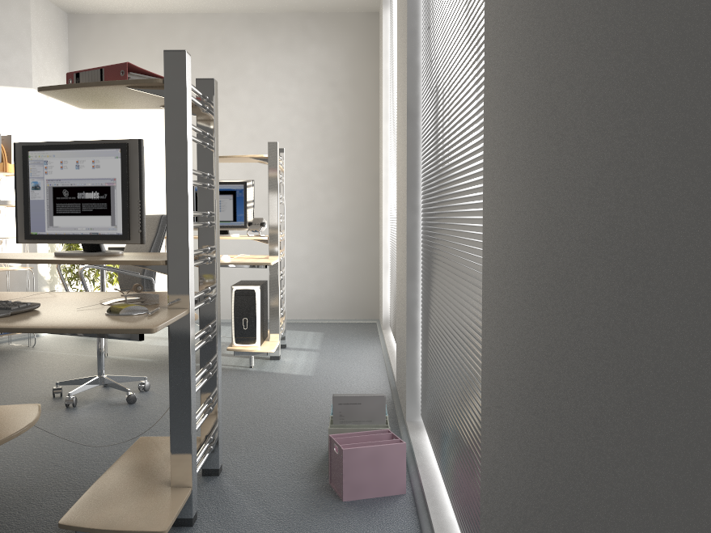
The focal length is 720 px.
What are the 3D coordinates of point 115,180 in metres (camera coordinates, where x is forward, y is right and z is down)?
(2.55, -0.86, -0.31)

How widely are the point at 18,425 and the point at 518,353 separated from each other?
2.14m

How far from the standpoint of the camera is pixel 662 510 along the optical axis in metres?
0.59

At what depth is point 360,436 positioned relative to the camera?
2.75 m

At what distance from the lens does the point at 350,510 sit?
2.52m

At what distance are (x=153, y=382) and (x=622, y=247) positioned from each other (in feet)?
13.7

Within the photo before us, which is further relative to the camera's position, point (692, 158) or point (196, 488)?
point (196, 488)

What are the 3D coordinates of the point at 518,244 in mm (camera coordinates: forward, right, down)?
(1087, 247, -33)

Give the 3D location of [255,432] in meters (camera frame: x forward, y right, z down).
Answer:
(3.44, -0.48, 0.79)

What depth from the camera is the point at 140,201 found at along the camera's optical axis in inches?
100

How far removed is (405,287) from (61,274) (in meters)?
2.11

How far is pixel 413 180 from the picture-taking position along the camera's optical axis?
337cm

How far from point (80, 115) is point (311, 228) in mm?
2488

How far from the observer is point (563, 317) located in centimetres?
86

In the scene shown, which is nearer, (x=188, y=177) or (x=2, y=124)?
(x=188, y=177)

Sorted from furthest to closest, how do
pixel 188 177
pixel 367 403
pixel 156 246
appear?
pixel 156 246, pixel 367 403, pixel 188 177

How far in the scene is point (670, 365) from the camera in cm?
57

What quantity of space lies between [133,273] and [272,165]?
1.54m

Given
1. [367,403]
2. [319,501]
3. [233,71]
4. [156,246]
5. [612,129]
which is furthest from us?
[233,71]

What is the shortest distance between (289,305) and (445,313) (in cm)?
464

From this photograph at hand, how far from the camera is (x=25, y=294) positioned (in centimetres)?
275

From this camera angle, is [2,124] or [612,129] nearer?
[612,129]

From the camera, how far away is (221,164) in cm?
694
